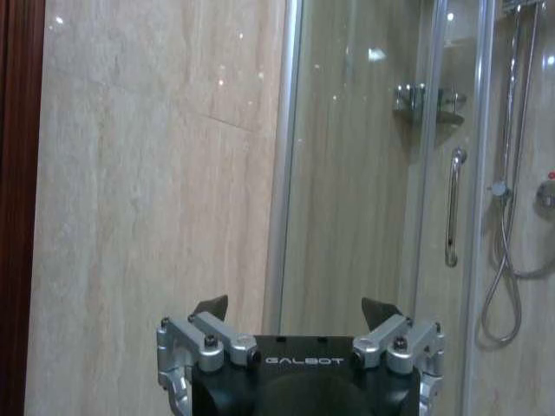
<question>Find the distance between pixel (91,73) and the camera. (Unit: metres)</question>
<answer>0.485 m</answer>
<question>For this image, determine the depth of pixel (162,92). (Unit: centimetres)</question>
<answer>56.3 cm</answer>
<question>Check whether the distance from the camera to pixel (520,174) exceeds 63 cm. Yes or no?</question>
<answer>yes</answer>
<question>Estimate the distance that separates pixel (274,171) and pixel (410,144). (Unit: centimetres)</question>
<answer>34.0 cm</answer>
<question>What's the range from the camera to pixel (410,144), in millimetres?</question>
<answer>553 mm</answer>
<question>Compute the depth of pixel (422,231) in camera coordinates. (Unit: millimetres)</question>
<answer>521 mm</answer>
